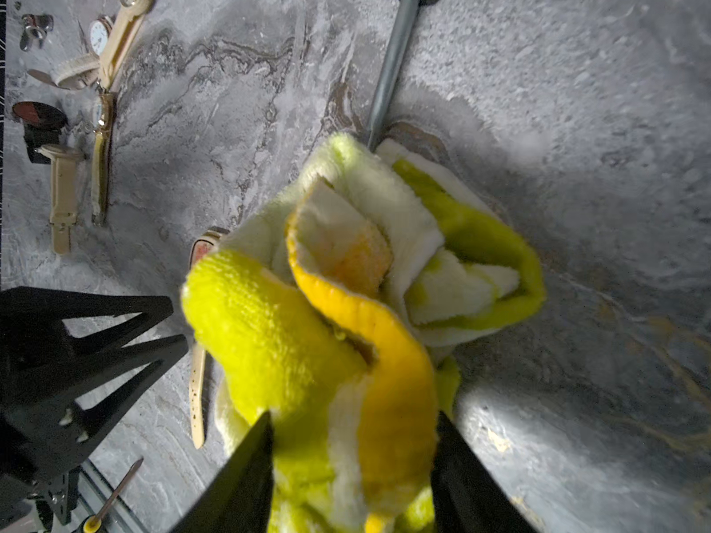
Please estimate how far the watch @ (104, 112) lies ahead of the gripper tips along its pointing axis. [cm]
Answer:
23.6
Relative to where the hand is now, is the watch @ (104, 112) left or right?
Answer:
left
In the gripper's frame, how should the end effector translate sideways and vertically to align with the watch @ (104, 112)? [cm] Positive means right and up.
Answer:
-23.0, 8.0
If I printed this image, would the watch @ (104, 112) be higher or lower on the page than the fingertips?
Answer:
higher
